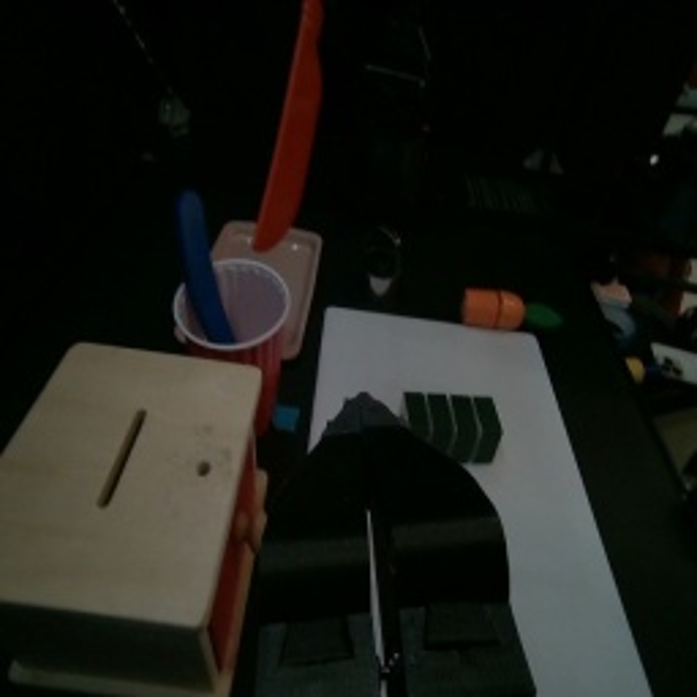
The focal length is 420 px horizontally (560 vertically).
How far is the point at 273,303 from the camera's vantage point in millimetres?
415

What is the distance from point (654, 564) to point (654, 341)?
623mm

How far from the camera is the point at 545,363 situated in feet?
1.71

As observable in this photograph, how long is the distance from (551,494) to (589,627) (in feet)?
0.32

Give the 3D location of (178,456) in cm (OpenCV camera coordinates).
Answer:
(-10.8, 4.8, 26.5)

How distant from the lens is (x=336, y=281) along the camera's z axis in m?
0.58

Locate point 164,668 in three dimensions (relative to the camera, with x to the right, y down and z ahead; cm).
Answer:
(-11.2, 14.2, 25.1)

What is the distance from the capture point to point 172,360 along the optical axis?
0.31 metres

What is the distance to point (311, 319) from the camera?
531 millimetres

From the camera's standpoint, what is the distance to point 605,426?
1.534ft

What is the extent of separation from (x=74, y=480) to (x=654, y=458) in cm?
53.1

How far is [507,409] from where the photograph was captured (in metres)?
0.47

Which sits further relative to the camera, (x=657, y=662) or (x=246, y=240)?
(x=246, y=240)

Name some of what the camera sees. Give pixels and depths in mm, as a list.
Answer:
- wooden box (137,491): 249 mm

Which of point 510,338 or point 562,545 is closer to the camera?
point 562,545

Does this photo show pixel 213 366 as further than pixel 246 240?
No

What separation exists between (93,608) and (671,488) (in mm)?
507

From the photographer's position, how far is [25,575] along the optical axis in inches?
8.50
